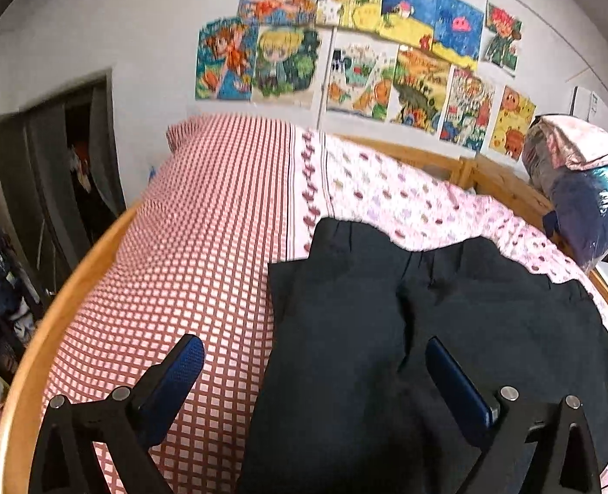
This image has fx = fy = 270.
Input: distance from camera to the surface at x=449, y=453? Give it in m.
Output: 0.083
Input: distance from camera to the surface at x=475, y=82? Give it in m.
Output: 0.875
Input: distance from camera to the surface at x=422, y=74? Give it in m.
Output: 0.897
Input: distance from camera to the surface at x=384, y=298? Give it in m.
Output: 0.160
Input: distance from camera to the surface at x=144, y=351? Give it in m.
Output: 0.179
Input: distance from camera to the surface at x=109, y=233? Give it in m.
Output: 0.310
